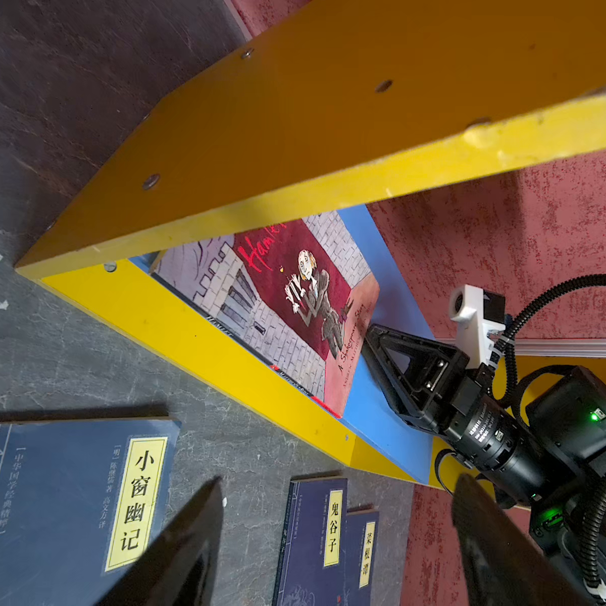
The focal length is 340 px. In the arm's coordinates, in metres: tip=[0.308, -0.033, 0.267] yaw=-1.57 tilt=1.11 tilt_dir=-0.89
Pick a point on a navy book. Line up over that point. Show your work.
Navy book: pixel (67, 499)
Going straight down, the gripper lands at: (8, 414)
Error right in the image ≈ 0.036 m
Error up in the image ≈ -0.061 m
Image right, in the arm's axes = (cos(yaw), sin(yaw)) = (cos(-1.57), sin(-1.57)) = (0.001, -1.000)
Image up, in the arm's axes = (-sin(yaw), cos(yaw)) = (1.000, 0.001)
Move = error right × image right + error up × image up = 0.036 × (0.001, -1.000) + (-0.061) × (1.000, 0.001) = (-0.061, -0.036) m
New position = tip + move = (0.308, -0.033) + (-0.061, -0.036) = (0.247, -0.069) m
Length of the move = √((-0.061)² + (-0.036)²) = 0.071 m
Lined up to begin with (within 0.02 m)? 0.071 ≥ 0.02, so no
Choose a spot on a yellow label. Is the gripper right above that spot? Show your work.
Yellow label: pixel (145, 451)
Going straight down, the gripper lands at: (8, 414)
Error right in the image ≈ 0.088 m
Error up in the image ≈ -0.040 m
Image right, in the arm's axes = (cos(yaw), sin(yaw)) = (cos(-1.57), sin(-1.57)) = (0.001, -1.000)
Image up, in the arm's axes = (-sin(yaw), cos(yaw)) = (1.000, 0.001)
Move = error right × image right + error up × image up = 0.088 × (0.001, -1.000) + (-0.040) × (1.000, 0.001) = (-0.040, -0.088) m
New position = tip + move = (0.308, -0.033) + (-0.040, -0.088) = (0.268, -0.121) m
Length of the move = √((-0.040)² + (-0.088)²) = 0.097 m
Lined up (within 0.02 m)? 0.097 ≥ 0.02, so no
